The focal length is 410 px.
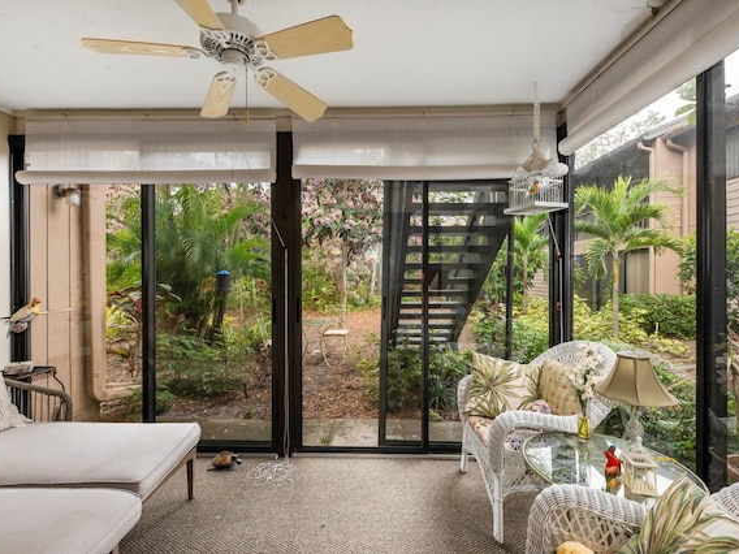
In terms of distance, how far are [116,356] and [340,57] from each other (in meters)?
2.80

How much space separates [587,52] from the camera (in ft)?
7.42

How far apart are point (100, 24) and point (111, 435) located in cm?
208

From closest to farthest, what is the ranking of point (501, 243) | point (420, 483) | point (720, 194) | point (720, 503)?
point (720, 503) < point (720, 194) < point (420, 483) < point (501, 243)

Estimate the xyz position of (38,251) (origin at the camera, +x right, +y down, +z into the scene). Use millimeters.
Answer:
(-2617, -201, 3173)

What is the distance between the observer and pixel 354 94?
108 inches

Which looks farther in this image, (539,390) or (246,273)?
(246,273)

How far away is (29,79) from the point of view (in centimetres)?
250

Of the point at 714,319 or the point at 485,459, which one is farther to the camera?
the point at 485,459

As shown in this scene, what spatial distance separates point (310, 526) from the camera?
7.10ft

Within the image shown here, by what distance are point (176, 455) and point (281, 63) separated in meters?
2.23

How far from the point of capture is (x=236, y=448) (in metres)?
3.06

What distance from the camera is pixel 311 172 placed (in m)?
2.86

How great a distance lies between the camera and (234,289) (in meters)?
3.12

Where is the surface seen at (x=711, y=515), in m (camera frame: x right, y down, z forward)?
(0.87, 0.61, 1.06)

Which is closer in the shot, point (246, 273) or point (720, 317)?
point (720, 317)

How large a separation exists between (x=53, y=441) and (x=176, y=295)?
4.23 ft

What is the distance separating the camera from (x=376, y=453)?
3.06 meters

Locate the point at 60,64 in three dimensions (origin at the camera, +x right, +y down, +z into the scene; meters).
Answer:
(-1.78, -1.22, 2.31)

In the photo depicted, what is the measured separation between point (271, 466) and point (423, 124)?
8.70 ft

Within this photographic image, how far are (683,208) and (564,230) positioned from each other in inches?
40.5

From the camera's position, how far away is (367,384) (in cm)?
320

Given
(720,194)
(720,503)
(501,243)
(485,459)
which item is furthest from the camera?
(501,243)
